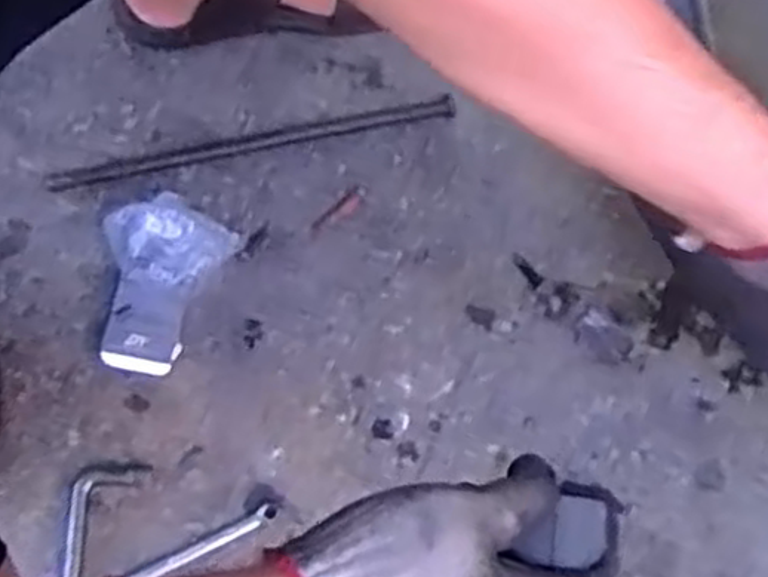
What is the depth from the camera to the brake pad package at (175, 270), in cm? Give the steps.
Edges: (164, 192), (164, 376)
Actual size across the line of sight ≈ 14.2 cm
Size in the image = 376 − 192 = 184 px
Focal length ≈ 980 px
Distance = focal length × actual size ÷ size in the image = 980 × 14.2 ÷ 184 = 75.6 cm
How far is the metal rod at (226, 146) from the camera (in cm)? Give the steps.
Edges: (48, 183), (455, 105)
Actual size across the line of sight ≈ 34.6 cm
Size in the image = √((455 − 48)² + (183 − 105)²) = 414 px
Distance = focal length × actual size ÷ size in the image = 980 × 34.6 ÷ 414 = 81.9 cm
